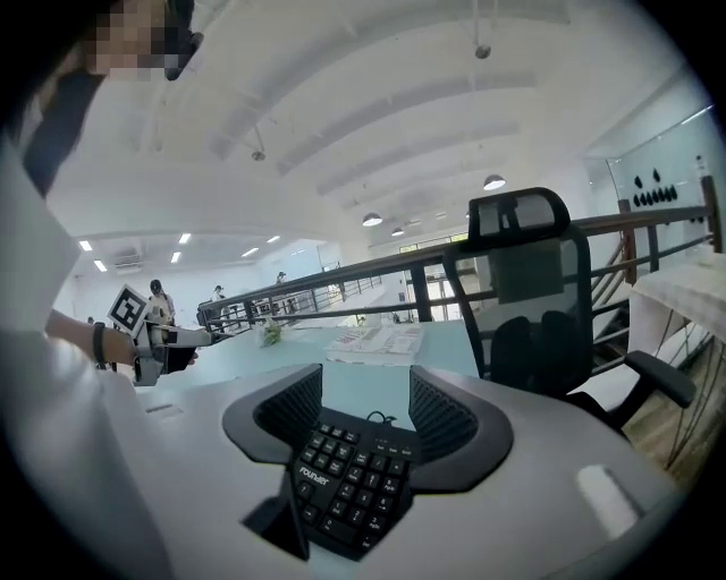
[request] Could you tell me how far apart the spot at pixel column 377, row 354 and the spot at pixel column 438, row 300 really are? I need it in cm.
[reply] Roughly 41.1 centimeters in a straight line.
[request] which one is more distant the spot at pixel column 408, row 142 or the spot at pixel column 406, row 356
[reply] The spot at pixel column 408, row 142, I'd say.
[request] What's the camera's distance to the spot at pixel column 420, row 333? I need it in cm.
[reply] About 43.6 centimeters.
[request] Which one's nearer, the spot at pixel column 436, row 147 or the spot at pixel column 377, row 354?
[reply] The spot at pixel column 377, row 354 is nearer.
[request] Kindly provide the distance between the spot at pixel column 406, row 356 and the spot at pixel column 287, row 167. I need it in cm.
[reply] 382.8 centimeters or so.
[request] the depth at the spot at pixel column 438, row 300? I need it in cm.
[reply] Somewhere near 67.2 centimeters.
[request] depth of the spot at pixel column 287, row 167
I need it in cm.
[reply] Close to 281.7 centimeters.
